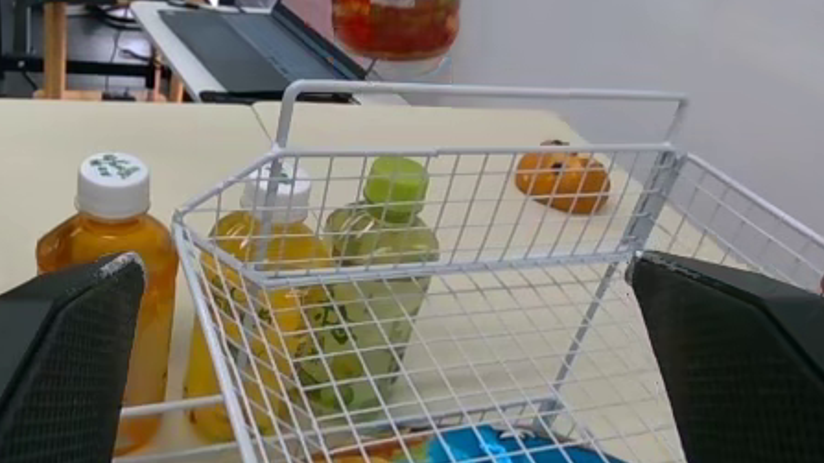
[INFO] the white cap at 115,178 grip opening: 3.0 cm
